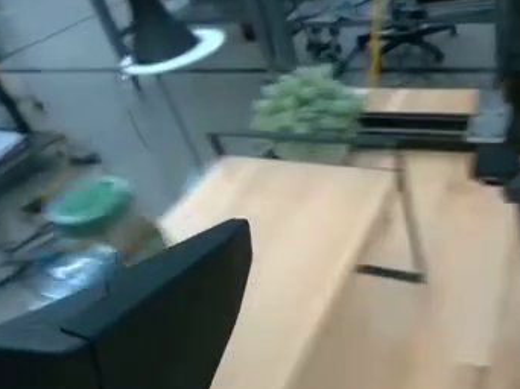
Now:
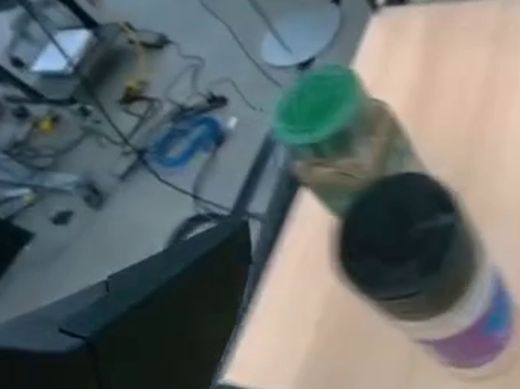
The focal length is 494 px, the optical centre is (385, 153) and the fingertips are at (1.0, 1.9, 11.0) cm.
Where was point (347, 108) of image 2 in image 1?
[103, 205]
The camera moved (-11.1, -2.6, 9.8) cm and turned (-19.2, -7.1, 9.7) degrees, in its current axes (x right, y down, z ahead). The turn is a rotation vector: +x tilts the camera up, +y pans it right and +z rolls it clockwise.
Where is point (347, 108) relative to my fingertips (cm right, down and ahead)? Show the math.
Match in image 1: (103, 205)
Lens distortion: small
With the camera's turn undone = (103, 205) rotated by (19.2, 7.1, -9.7) degrees = (176, 80)
Shift in x = 176 - 347 = -171 px
Pixels from centre = 176 - 385 = -209 px
Depth = (focal length * move right - pixels from centre * move ahead) / shift = (494 * (-11.1) - (-209) * 9.8) / (-171) = (-5483.4 - (-2048.2)) / (-171) = -3435.2 / (-171) = 20.1 cm
Right of the camera = (x - centre x) * depth / focal length = (347 - 385) * 20.1 / 494 = -1.5 cm
Down from the camera = (y - centre y) * depth / focal length = (108 - 153) * 20.1 / 494 = -1.8 cm
From the fingertips = (right, down, depth) - fingertips = (-1.5, -1.8, 20.1) - (1.0, 1.9, 11.0) = (-2.5, -3.7, 9.1) cm
Between the fingers? no
